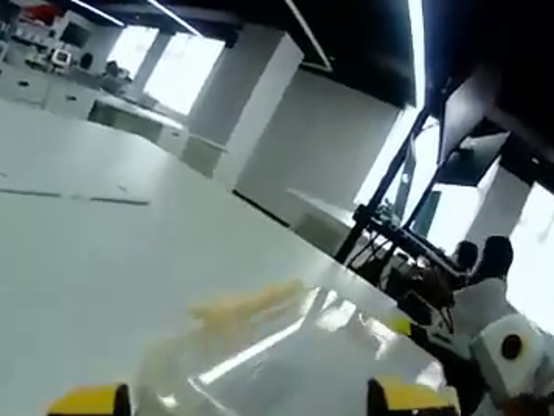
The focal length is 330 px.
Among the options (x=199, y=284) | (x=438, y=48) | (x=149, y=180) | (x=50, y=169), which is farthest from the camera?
(x=438, y=48)

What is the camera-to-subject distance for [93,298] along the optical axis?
203mm

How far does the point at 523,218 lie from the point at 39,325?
17.453 feet

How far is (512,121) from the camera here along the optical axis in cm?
324.6

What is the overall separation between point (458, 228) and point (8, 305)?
493.1cm

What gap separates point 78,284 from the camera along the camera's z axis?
0.674 feet

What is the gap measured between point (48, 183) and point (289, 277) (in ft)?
1.118

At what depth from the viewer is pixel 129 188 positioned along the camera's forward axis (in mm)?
454

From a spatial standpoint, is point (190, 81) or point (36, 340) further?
point (190, 81)

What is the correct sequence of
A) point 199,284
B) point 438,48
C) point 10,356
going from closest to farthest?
point 10,356 → point 199,284 → point 438,48

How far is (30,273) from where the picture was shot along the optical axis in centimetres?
18.2

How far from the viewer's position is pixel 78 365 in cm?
14.3

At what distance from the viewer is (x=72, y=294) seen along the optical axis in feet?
0.632

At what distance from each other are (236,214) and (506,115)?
13.598ft

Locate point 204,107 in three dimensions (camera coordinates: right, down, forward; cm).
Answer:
(-105.0, -149.5, 462.1)

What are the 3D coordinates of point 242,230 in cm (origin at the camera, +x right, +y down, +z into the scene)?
(-5.7, 3.7, 54.6)

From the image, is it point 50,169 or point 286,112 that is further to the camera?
point 286,112

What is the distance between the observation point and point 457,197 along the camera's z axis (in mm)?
4253

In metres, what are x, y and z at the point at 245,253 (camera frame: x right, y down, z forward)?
(-0.043, 0.063, 0.449)

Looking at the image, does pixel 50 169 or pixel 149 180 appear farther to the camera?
pixel 149 180

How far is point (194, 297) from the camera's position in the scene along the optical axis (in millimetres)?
280

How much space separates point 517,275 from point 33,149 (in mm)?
5168

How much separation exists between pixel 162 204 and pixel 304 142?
4.848m
